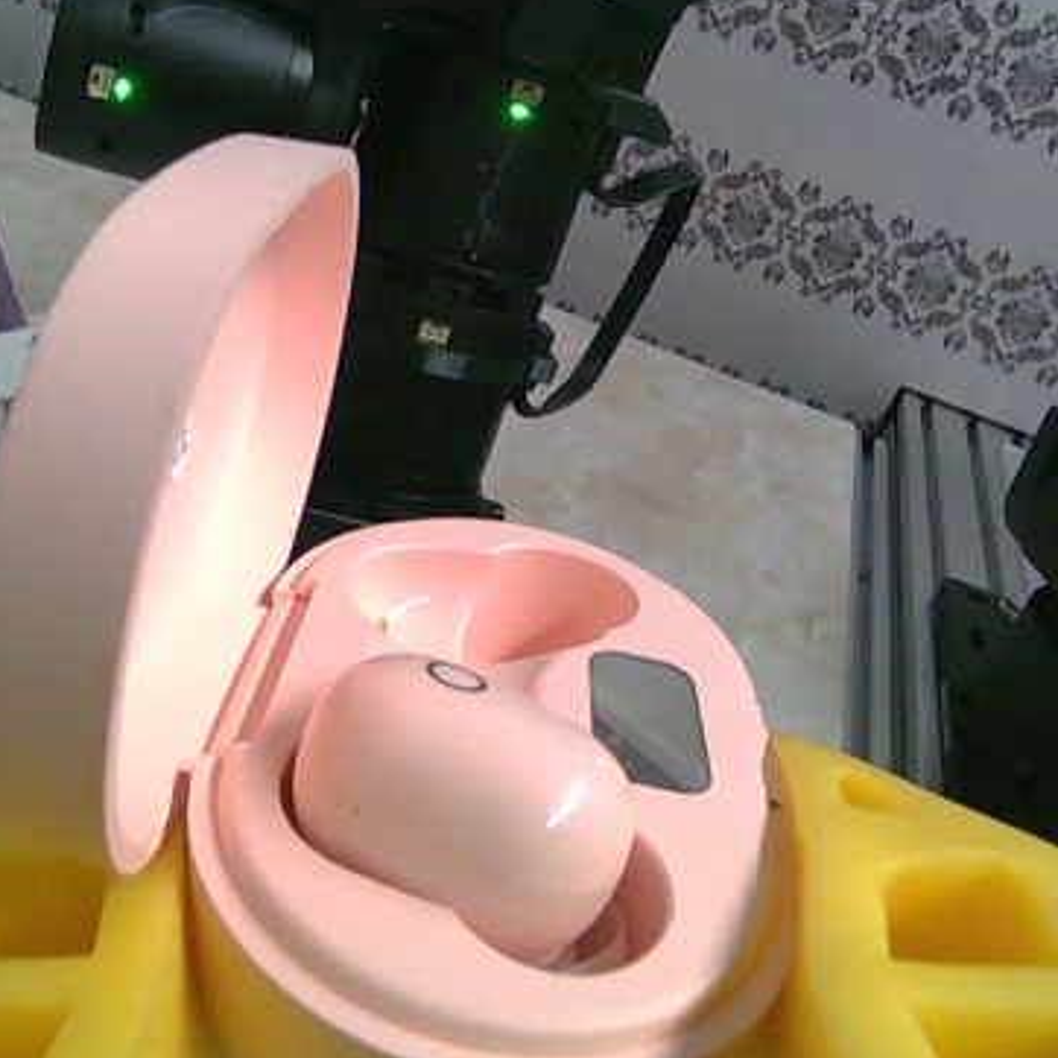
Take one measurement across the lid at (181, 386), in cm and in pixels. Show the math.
True size ≈ 4.5 cm
Endpoints: (36, 841), (260, 139)
Size in pixels = √((260 - 36)² + (841 - 139)²) = 737 px
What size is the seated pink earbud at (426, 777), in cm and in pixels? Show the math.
True size ≈ 2.1 cm
Endpoints: (311, 716), (617, 880)
Size in pixels = √((617 - 311)² + (880 - 716)²) = 347 px
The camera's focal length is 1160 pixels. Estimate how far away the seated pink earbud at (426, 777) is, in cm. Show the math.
Distance = focal length · true size / size in pixels = 1160 · 2.1 / 347 = 7.0 cm
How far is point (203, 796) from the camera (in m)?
0.072
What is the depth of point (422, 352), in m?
0.270
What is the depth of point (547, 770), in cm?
6.7
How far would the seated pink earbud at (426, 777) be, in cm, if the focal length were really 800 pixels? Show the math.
Distance = focal length · true size / size in pixels = 800 · 2.1 / 347 = 4.8 cm
